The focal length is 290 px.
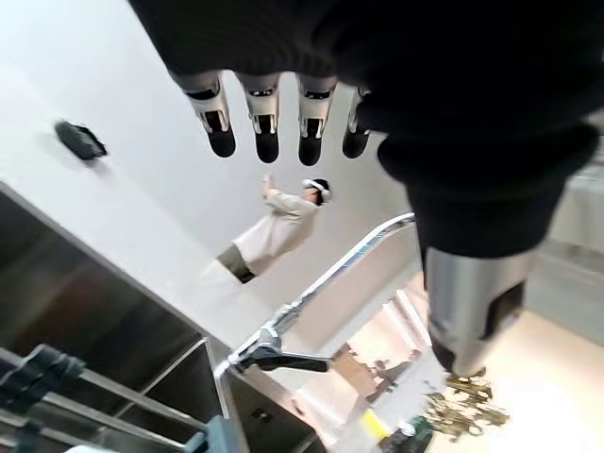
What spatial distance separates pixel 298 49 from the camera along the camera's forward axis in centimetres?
6.6

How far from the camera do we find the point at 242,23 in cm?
6.3

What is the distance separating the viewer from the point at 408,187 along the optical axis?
62 millimetres

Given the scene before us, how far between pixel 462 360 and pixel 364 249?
21.45 inches

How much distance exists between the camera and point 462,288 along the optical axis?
69mm

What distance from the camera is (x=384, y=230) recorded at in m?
0.64

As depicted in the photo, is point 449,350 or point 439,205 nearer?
point 439,205

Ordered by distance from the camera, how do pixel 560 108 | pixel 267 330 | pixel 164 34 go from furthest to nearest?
pixel 267 330 → pixel 164 34 → pixel 560 108

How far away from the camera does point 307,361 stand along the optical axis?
463 mm

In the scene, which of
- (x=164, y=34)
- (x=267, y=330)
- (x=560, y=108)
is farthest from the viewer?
(x=267, y=330)

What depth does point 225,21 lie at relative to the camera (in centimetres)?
6.3

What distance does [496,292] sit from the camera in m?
0.07

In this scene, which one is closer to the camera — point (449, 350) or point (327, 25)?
point (327, 25)

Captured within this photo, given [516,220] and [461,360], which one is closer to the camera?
[516,220]

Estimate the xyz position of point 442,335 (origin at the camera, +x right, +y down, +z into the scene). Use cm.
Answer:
(3.8, 2.6, 8.4)

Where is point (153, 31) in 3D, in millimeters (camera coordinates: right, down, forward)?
(-36, -50, 69)

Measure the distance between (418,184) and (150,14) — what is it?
0.07 m

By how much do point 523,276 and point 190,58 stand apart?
9.9cm

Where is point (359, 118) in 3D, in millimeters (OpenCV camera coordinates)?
(12, -28, 67)

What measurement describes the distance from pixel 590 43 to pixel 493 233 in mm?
33

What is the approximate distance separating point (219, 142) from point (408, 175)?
0.395 ft

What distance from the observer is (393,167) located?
0.06m
